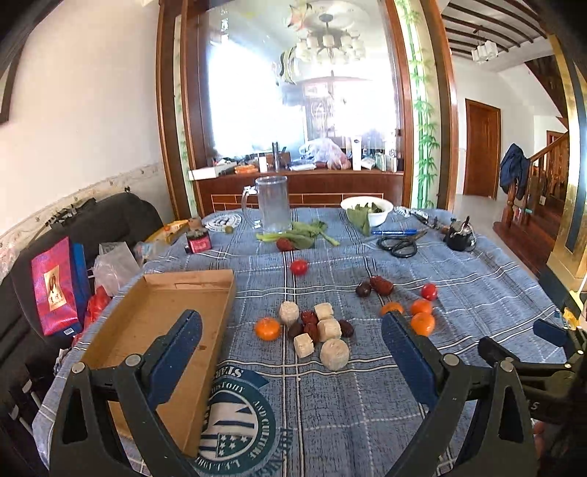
In this photo, of the spot at pixel <225, 199> and the spot at pixel <336, 356>, the one closer to the camera is the spot at pixel <336, 356>.
Along the camera's viewing axis, the spot at pixel <277, 292> is 0.366 meters out.
Along the camera's viewing axis, the spot at pixel <186, 408> is 0.182 meters out.
The real-world distance between the spot at pixel <299, 196> and the spot at pixel <336, 356> is approximately 0.922 meters.
From the lens, the spot at pixel <216, 358> is about 0.232 meters away.
The actual distance between the spot at pixel <277, 292> and the spot at pixel <216, 358> is close to 0.159 meters.
From the lens, the spot at pixel <299, 196> is about 1.071 meters away.
The spot at pixel <186, 408> lies at a distance from the spot at pixel <176, 166> of about 1.538 meters.
